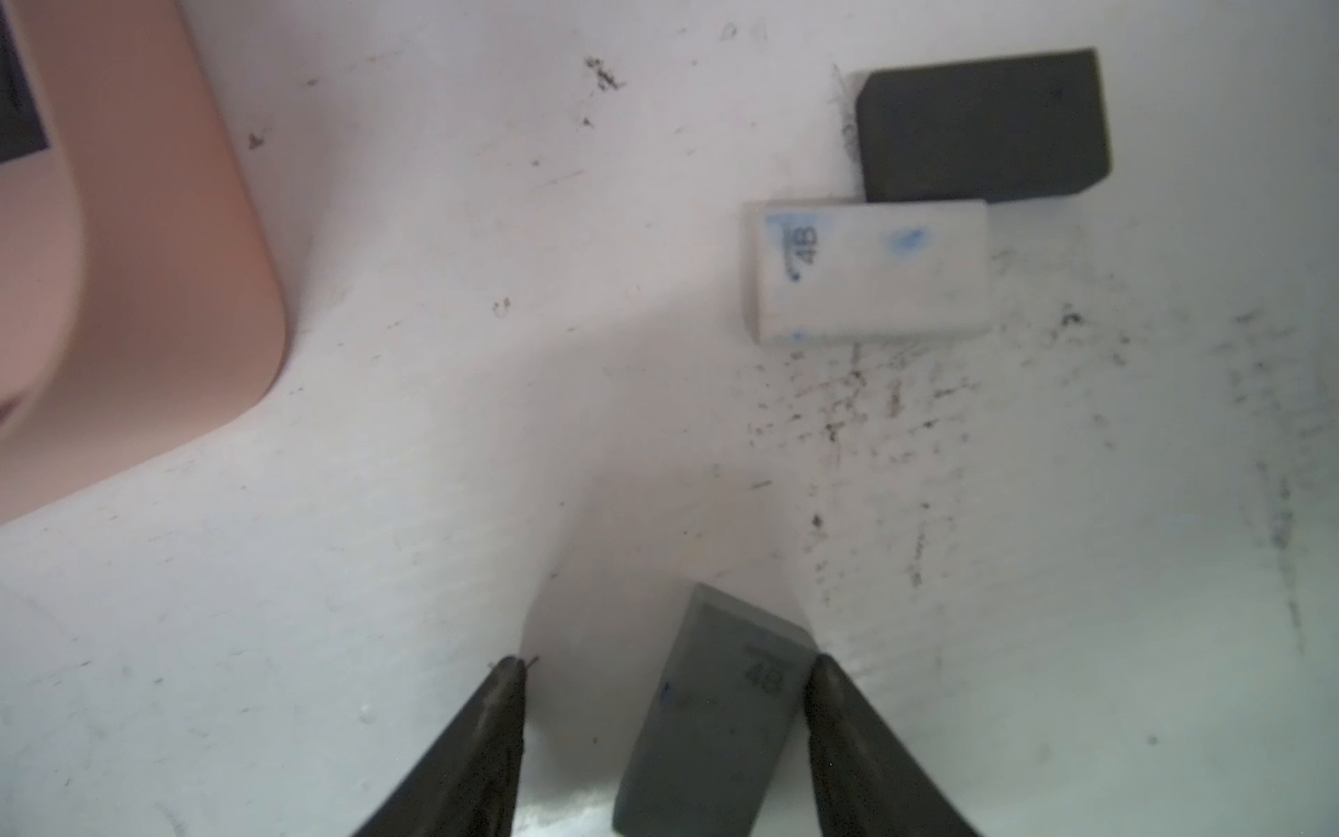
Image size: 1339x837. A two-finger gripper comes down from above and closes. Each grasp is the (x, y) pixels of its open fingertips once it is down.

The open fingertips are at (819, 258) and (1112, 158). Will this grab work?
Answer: No

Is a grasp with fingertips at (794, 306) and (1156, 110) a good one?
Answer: No

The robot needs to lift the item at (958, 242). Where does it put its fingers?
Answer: [[899, 31], [930, 400]]

